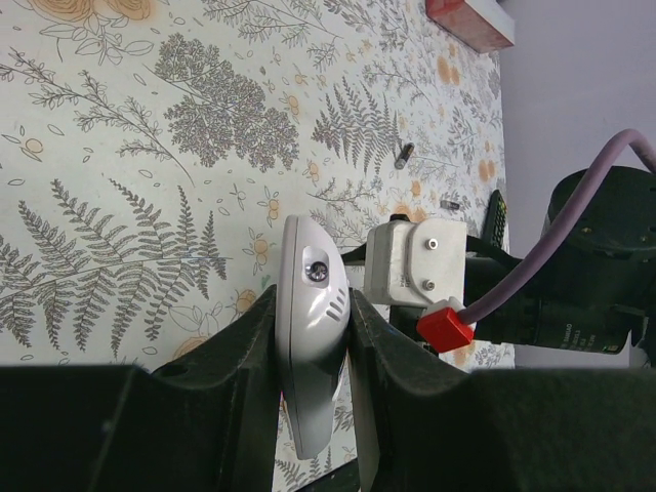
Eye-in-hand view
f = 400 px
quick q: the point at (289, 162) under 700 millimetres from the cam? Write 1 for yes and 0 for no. 1
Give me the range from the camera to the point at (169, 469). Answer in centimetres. 4.5 centimetres.
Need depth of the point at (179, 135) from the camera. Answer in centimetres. 26.7 centimetres.
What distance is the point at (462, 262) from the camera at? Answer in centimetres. 19.9 centimetres.
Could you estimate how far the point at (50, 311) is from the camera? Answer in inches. 8.1 inches.
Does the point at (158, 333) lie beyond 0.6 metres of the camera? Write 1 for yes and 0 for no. 0
